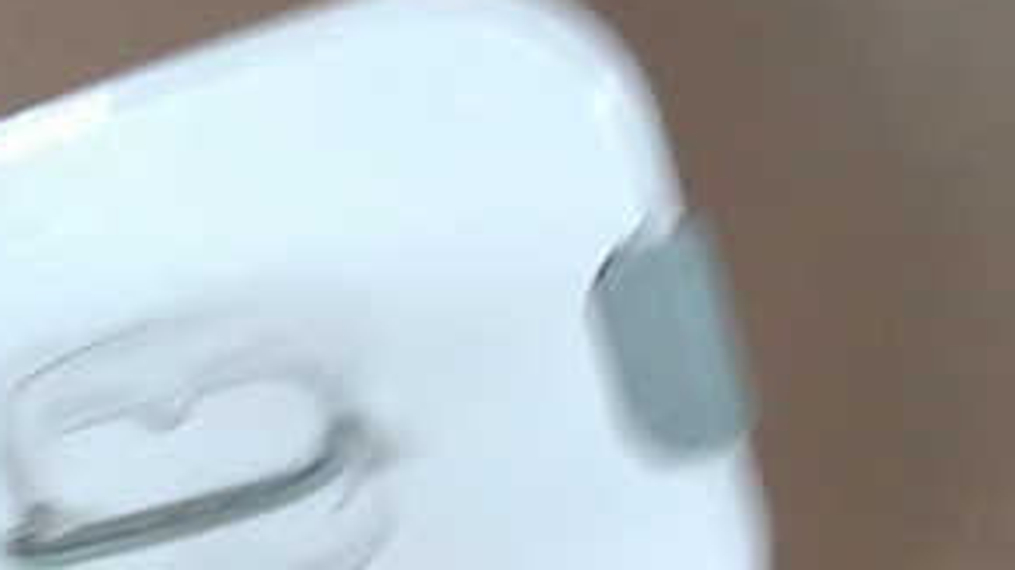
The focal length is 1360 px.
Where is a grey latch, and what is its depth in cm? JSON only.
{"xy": [659, 295], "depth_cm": 38.7}
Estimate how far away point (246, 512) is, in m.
0.433
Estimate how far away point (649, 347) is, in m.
0.392
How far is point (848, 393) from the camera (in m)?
0.537
